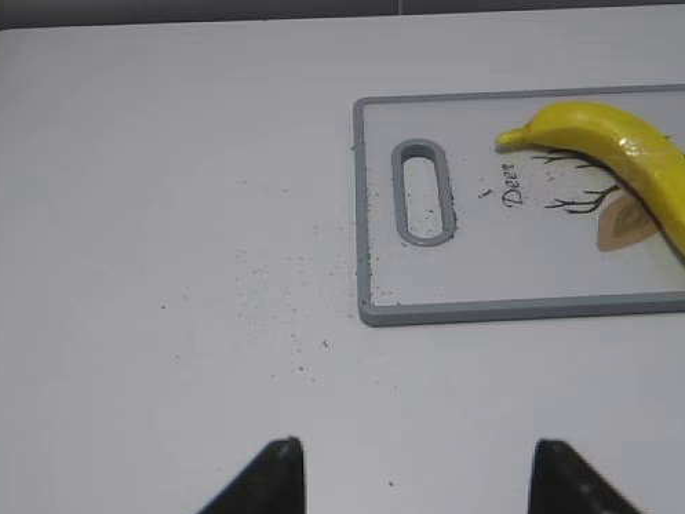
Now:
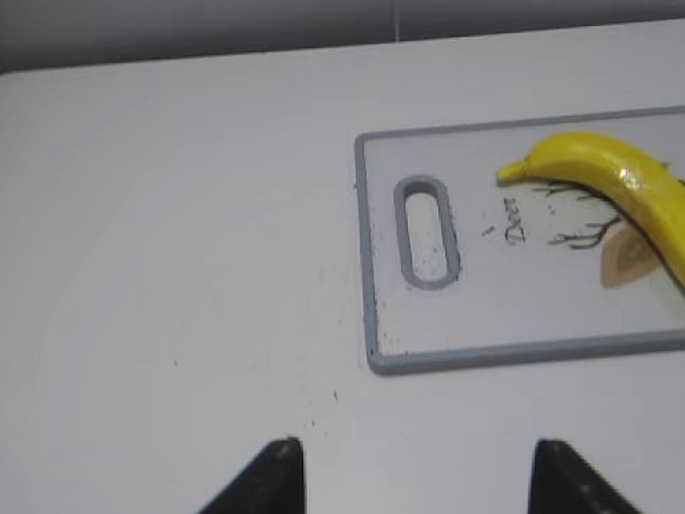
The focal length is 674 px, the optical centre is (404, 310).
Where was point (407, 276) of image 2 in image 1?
[402, 233]
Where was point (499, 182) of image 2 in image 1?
[498, 148]
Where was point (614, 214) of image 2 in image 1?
[612, 182]
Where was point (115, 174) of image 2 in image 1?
[110, 127]
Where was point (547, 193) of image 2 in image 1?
[546, 161]
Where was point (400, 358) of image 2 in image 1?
[392, 309]
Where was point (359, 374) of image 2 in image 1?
[349, 323]
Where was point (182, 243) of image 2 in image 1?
[175, 194]
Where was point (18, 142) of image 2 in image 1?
[14, 94]
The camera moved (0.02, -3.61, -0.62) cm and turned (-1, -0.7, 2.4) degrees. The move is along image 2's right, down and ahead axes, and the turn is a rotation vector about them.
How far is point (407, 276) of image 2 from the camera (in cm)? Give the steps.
In image 1: (402, 233)
Lens distortion: small
Without the rotation = (402, 233) rotated by (1, 0.7, -2.4) degrees = (407, 221)
Disparity in y = 221 − 276 = -55 px
Pixels from centre = 221 − 310 = -89 px
Depth = (focal length × move down − pixels from centre × move ahead) / disparity = (674 × (-3.61) − (-89) × (-0.62)) / (-55) = (-2433.14 − 55.18) / (-55) = -2488.32 / (-55) = 45.2 cm
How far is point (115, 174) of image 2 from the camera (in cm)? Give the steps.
In image 1: (110, 127)
Lens distortion: small
Without the rotation = (110, 127) rotated by (1, 0.7, -2.4) degrees = (111, 128)
Disparity in y = 128 − 174 = -46 px
Pixels from centre = 128 − 310 = -182 px
Depth = (focal length × move down − pixels from centre × move ahead) / disparity = (674 × (-3.61) − (-182) × (-0.62)) / (-46) = (-2433.14 − 112.84) / (-46) = -2545.98 / (-46) = 55.3 cm
